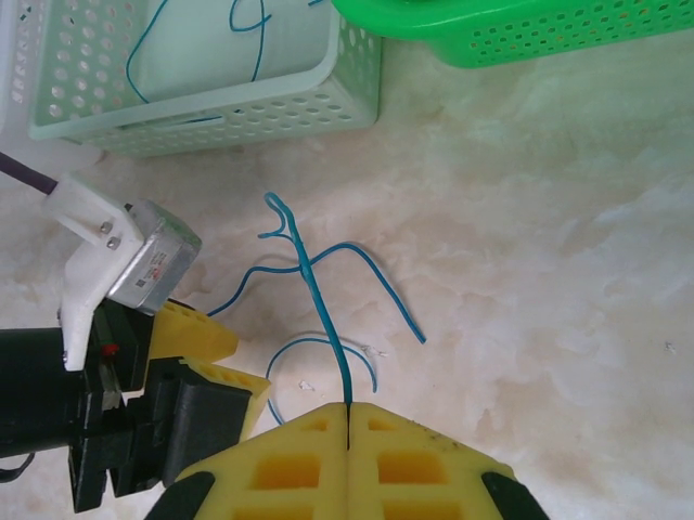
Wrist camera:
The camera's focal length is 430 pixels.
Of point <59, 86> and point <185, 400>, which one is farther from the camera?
point <59, 86>
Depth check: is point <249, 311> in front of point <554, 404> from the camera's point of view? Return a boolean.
false
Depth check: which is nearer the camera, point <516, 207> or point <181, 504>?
point <181, 504>
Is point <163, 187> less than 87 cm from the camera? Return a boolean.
true
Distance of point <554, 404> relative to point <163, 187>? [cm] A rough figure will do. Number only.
33
